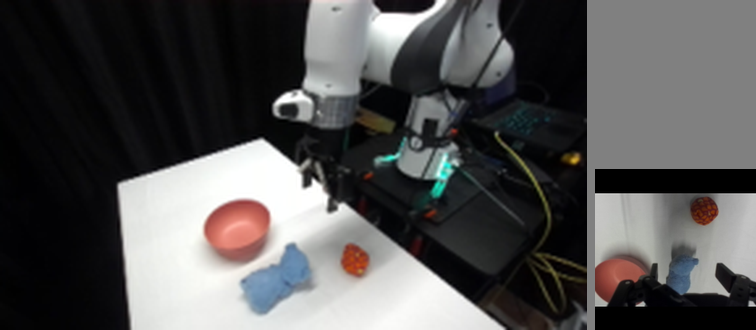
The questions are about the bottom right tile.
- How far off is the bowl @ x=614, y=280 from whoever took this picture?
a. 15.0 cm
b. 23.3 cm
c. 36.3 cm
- c
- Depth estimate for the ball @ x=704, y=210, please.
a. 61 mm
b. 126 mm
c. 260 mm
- c
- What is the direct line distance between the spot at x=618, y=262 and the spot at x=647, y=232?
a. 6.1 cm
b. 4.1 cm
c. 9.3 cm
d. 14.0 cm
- d
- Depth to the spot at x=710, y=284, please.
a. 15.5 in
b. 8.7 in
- a
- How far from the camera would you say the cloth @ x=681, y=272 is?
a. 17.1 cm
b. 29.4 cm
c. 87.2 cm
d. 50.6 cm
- b
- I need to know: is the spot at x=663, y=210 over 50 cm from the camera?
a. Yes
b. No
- b
